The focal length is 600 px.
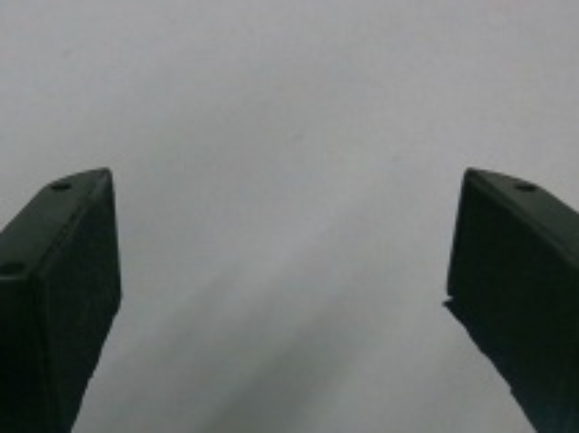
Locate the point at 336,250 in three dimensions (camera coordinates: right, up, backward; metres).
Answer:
(0.010, -0.008, -0.139)

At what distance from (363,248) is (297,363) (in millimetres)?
32

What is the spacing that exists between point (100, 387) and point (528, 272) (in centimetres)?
8.1

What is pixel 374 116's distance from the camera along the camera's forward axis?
15.8 centimetres

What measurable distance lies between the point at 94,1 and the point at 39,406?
0.12 meters

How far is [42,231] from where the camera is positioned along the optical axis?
0.08m

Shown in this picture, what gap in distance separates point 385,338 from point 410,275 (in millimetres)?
17

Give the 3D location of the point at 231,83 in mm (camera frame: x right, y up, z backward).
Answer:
(-15, 34, -155)

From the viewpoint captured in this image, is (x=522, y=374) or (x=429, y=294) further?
(x=429, y=294)

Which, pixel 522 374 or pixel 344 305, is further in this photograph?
pixel 344 305

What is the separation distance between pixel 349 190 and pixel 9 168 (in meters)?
0.08

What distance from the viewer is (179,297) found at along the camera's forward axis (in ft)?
0.41

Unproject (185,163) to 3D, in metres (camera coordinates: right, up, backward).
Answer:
(-0.025, 0.013, -0.142)

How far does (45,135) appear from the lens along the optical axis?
138 mm

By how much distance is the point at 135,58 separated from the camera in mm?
153

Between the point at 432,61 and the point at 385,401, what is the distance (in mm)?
96

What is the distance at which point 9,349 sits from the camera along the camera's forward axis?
0.230ft

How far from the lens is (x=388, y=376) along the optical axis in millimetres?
128

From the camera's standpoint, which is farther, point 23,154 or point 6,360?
point 23,154

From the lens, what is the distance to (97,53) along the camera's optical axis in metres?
0.15

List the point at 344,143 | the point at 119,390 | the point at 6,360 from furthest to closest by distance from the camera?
the point at 344,143 → the point at 119,390 → the point at 6,360

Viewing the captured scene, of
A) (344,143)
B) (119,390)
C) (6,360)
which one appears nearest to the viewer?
(6,360)

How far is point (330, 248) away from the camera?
0.456 feet
